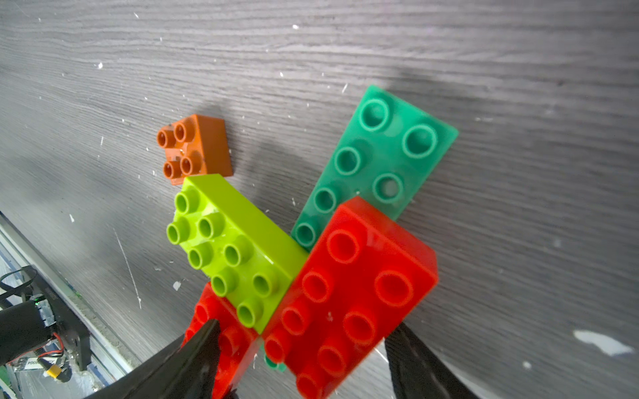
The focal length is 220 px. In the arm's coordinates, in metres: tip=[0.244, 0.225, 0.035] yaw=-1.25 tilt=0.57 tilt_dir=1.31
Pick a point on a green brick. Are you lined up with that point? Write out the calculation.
Green brick: pixel (380, 162)
Where the gripper would land: (309, 328)
Offset right in the picture ≈ 0.025 m
Offset up in the picture ≈ 0.065 m
Picture right, in the arm's axes = (cos(yaw), sin(yaw)) = (cos(-1.25), sin(-1.25)) = (0.315, -0.949)
Picture up, in the arm's axes = (-sin(yaw), cos(yaw)) = (0.949, 0.315)
Move = offset right × picture right + offset up × picture up = 0.025 × (0.315, -0.949) + 0.065 × (0.949, 0.315) = (0.070, -0.003) m
New position = tip + move = (0.244, 0.225) + (0.070, -0.003) = (0.314, 0.222) m
Length of the move = √(0.070² + (-0.003)²) = 0.070 m
Lined up (within 0.02 m)? 0.070 ≥ 0.02, so no
